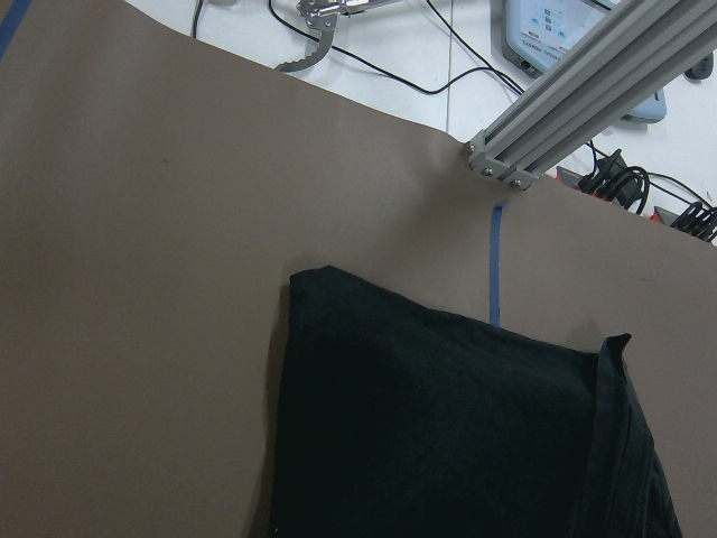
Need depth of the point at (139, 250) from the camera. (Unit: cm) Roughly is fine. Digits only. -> 34
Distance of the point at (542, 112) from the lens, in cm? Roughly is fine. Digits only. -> 41
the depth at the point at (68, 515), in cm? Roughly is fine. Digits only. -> 28
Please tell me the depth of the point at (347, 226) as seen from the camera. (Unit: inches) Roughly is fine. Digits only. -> 16
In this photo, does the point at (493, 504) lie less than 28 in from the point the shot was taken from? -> Yes.
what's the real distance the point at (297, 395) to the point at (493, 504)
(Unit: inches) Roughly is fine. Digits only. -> 6
